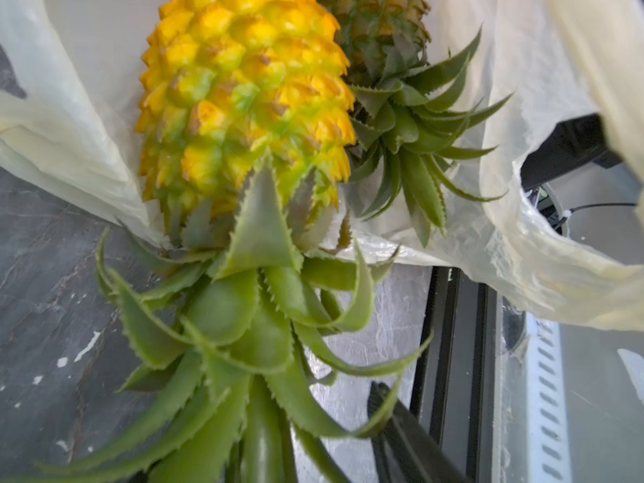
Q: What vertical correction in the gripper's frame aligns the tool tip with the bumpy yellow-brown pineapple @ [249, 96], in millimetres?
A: 86 millimetres up
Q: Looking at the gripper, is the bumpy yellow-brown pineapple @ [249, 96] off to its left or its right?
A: left
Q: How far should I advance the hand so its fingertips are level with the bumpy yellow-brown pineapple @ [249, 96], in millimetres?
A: 35 millimetres
